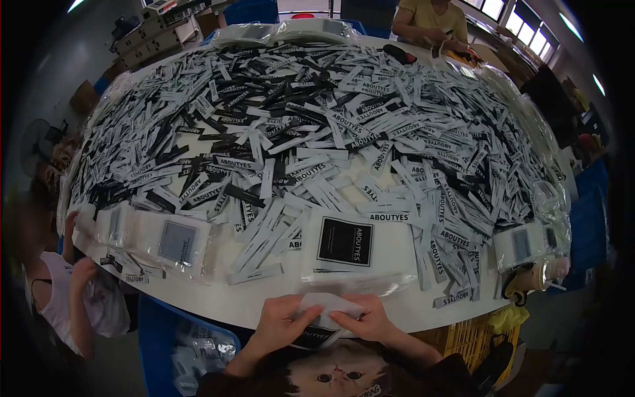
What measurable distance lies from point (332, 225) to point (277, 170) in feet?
0.560

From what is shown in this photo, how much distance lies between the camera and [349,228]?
1.300ft

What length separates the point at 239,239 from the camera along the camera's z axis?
0.410m

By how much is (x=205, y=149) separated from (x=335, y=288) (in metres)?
0.479

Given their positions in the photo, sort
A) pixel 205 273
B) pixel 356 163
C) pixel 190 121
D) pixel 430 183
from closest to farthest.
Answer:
pixel 205 273, pixel 430 183, pixel 356 163, pixel 190 121

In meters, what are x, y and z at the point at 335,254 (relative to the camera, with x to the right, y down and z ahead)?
(0.040, 0.106, 0.370)

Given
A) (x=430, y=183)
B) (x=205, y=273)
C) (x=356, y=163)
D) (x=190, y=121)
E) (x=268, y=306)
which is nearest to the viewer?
(x=268, y=306)

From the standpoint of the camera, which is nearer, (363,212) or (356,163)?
(363,212)

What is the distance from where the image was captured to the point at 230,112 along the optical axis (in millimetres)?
545

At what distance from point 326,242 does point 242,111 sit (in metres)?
0.452

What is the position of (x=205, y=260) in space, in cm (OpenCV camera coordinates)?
(-22.5, 13.1, 36.5)

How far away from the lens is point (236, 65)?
0.628 m

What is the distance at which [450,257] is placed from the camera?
37.8cm

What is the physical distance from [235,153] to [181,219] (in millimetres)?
211

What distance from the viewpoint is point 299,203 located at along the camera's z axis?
1.364 ft

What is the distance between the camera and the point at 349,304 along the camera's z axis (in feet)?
0.855

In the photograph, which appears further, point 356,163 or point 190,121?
point 190,121

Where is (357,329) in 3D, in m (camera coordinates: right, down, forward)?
(0.064, 0.195, 0.249)

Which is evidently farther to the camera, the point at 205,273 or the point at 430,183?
the point at 430,183

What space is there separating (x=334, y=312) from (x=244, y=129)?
484mm

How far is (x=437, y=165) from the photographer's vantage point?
1.478 feet

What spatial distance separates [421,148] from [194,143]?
633mm

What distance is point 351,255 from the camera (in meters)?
0.376
